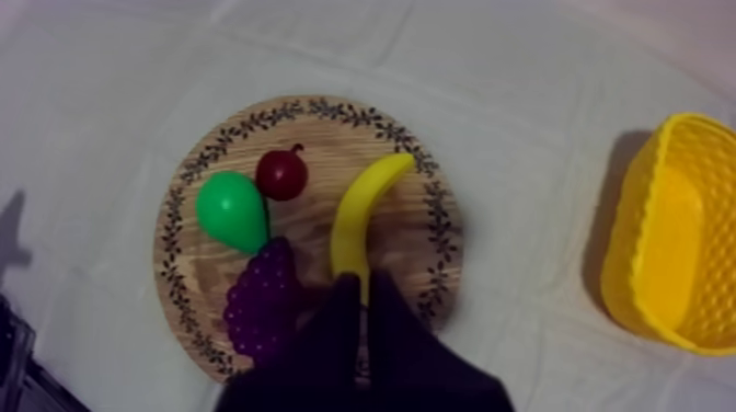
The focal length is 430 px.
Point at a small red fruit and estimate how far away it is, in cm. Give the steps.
Position in the image: (282, 173)
Edges: (256, 178), (307, 169)
Apparent size = sqrt((307 - 256)^2 + (178 - 169)^2) = 52 px
Real size ≈ 4.7 cm
Distance from the camera = focal length * real size / apparent size = 430 * 4.7 / 52 = 38.9 cm
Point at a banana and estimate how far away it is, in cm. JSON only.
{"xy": [384, 172], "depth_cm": 37.3}
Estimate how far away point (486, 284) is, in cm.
38.7
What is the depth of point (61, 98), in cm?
43.7
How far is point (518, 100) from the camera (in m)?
0.427
